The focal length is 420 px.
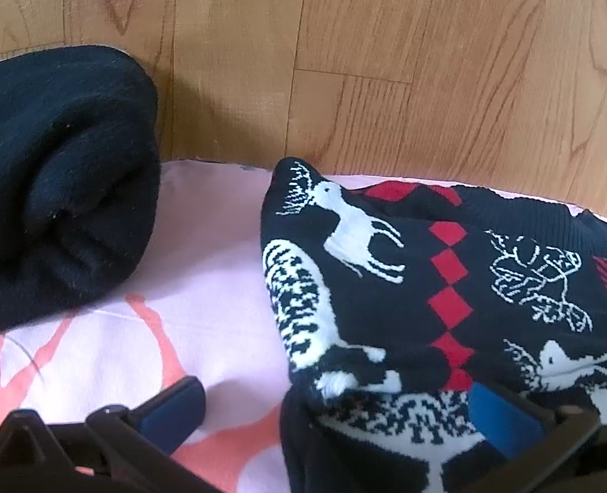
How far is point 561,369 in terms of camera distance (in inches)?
6.05

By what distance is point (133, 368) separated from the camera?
15.4 centimetres

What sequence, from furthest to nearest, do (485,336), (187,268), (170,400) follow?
1. (187,268)
2. (485,336)
3. (170,400)

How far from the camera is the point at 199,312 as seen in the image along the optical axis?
183mm

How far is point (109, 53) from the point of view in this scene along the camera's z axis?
21.7 centimetres

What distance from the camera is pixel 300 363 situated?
5.40 inches

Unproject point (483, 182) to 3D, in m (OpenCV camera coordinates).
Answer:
(0.154, -0.058, 0.337)

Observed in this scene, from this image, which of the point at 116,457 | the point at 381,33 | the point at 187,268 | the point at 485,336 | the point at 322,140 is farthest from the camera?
the point at 322,140

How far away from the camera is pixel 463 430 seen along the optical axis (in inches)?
5.40

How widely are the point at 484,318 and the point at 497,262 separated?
0.053m

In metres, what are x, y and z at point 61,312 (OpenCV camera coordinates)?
(-0.114, 0.028, 0.170)

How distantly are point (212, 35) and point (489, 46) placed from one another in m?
0.203

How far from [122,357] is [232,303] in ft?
0.186

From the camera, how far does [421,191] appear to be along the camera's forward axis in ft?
0.833

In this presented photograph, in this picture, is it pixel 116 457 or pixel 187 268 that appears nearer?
pixel 116 457

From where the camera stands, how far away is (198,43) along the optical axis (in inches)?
10.46

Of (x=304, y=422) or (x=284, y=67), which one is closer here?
(x=304, y=422)

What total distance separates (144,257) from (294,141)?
0.509 feet

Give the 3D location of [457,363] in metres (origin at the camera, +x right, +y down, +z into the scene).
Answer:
(0.060, 0.045, 0.151)

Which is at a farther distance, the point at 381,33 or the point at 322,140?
the point at 322,140

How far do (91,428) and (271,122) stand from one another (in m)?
0.262

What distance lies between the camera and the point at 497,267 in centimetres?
21.7

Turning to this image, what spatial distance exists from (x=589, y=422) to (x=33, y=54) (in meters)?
0.317
